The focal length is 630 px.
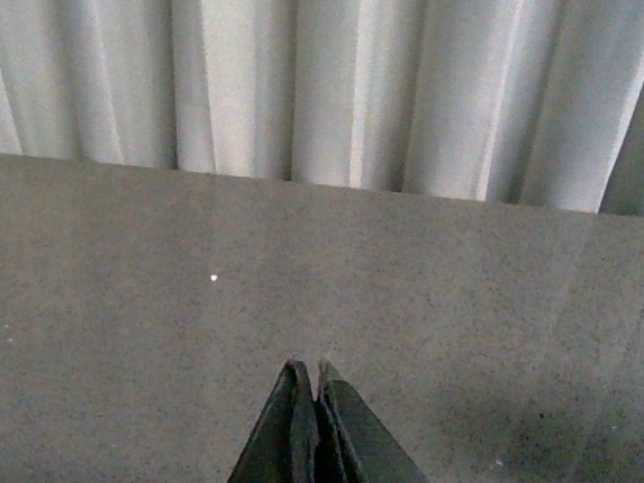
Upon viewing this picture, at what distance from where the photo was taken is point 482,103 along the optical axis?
2.118ft

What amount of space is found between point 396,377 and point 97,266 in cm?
28.7

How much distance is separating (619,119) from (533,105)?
0.083 meters

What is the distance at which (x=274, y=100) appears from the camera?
27.00 inches

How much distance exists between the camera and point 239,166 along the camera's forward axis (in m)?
0.727

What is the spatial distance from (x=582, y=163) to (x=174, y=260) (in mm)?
423

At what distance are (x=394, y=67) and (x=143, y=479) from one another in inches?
18.84

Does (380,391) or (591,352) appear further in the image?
(591,352)

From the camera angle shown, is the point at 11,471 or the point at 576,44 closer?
the point at 11,471

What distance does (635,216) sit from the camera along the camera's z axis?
28.08 inches

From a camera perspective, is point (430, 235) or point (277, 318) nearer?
point (277, 318)

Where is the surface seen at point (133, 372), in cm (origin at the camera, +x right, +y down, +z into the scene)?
(-13.6, 9.5, 43.9)

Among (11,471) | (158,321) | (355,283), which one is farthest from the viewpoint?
(355,283)

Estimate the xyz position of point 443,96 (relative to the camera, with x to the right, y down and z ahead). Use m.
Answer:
(0.121, -0.147, 0.649)

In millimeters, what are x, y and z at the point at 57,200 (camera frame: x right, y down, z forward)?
(-296, -46, 669)

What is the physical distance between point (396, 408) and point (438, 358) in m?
0.067

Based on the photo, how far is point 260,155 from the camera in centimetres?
72.3

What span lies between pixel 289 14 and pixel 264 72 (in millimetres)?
65

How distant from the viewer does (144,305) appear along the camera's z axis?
1.680ft

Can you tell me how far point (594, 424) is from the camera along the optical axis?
0.435 meters

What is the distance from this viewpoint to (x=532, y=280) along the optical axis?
1.925 feet

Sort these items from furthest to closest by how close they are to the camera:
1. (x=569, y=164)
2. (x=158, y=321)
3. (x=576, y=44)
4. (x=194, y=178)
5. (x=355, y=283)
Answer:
(x=194, y=178) > (x=569, y=164) > (x=576, y=44) > (x=355, y=283) > (x=158, y=321)

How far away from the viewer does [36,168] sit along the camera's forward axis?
743mm
